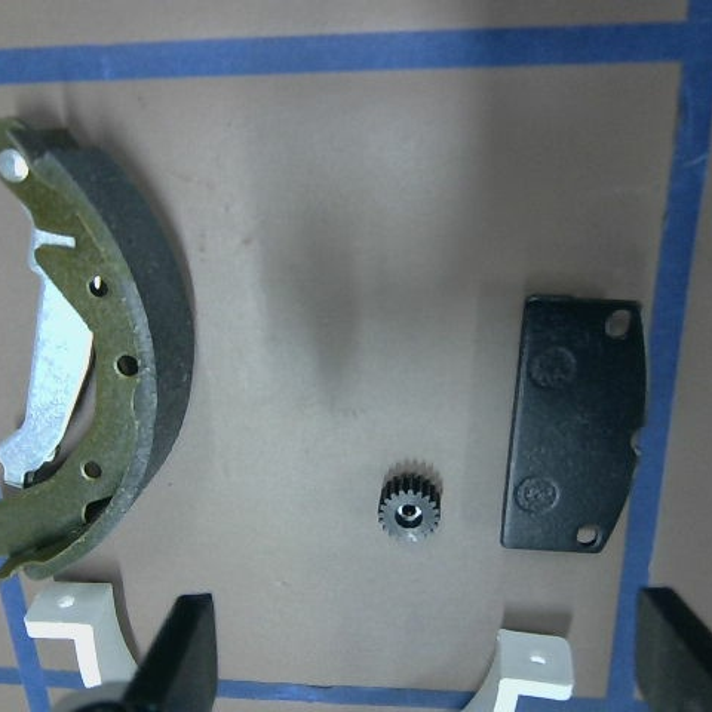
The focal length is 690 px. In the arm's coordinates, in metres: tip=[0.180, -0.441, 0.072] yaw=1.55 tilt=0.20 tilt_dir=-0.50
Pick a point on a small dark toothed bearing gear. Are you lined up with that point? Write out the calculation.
Small dark toothed bearing gear: at (408, 512)
Where the gripper would land: (426, 455)
Offset right in the picture ~ -0.007 m
Offset up in the picture ~ -0.020 m
Picture right, in the arm's axes = (cos(yaw), sin(yaw)) = (cos(1.55), sin(1.55)) = (0.021, 1.000)
Picture up, in the arm's axes = (-sin(yaw), cos(yaw)) = (-1.000, 0.021)
Move = offset right * picture right + offset up * picture up = -0.007 * (0.021, 1.000) + (-0.020) * (-1.000, 0.021) = (0.020, -0.007) m
Goal = tip + move = (0.180, -0.441) + (0.020, -0.007) = (0.200, -0.448) m
Length of the move = sqrt(0.020**2 + (-0.007)**2) = 0.021 m
Lined up (within 0.02 m)? 0.021 >= 0.02, so no
